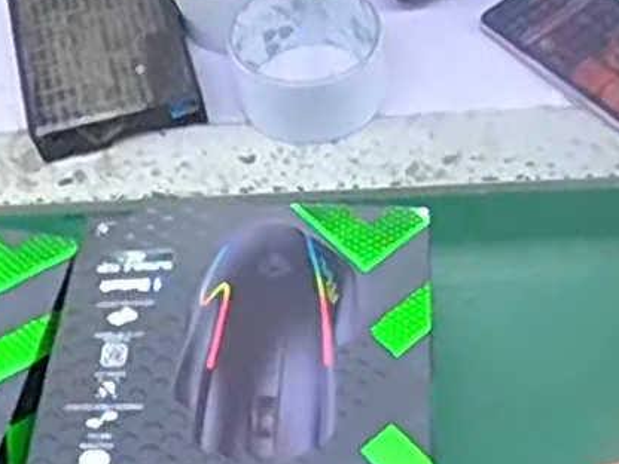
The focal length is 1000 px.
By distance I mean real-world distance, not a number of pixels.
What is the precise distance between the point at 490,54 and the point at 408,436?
0.275m

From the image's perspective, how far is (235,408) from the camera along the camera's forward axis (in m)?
0.398

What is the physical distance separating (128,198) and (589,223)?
9.45 inches

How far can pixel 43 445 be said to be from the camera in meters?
0.400

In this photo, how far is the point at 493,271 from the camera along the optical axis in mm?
484

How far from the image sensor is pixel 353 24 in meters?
0.569

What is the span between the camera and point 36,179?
55.1 centimetres

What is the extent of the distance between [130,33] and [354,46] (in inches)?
4.99

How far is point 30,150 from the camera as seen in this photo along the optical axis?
55.7 cm

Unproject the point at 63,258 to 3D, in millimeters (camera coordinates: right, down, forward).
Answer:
(-107, 12, 452)

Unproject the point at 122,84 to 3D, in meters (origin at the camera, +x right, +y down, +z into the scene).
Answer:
(-0.100, -0.080, 0.563)

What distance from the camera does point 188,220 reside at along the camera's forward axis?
461 mm

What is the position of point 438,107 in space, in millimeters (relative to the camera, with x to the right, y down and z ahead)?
(72, -70, 560)

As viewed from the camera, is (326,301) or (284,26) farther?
(284,26)

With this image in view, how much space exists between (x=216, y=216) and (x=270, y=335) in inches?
2.81

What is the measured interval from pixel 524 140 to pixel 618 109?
5.6 cm

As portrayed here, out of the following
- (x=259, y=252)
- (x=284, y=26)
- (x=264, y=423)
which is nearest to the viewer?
(x=264, y=423)

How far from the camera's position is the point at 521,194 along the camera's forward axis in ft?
1.699

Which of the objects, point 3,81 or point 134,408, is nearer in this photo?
point 134,408

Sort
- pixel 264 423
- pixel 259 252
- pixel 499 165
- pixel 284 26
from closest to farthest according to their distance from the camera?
pixel 264 423
pixel 259 252
pixel 499 165
pixel 284 26

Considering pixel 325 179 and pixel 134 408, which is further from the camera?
pixel 325 179

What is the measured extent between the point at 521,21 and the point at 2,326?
0.336 m

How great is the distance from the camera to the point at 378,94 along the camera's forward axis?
1.809ft
